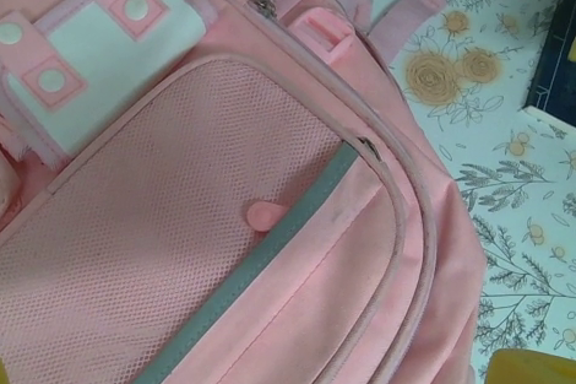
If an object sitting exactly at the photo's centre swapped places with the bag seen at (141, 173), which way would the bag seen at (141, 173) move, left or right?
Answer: right
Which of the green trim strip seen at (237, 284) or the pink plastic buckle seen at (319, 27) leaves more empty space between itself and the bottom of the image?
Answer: the pink plastic buckle
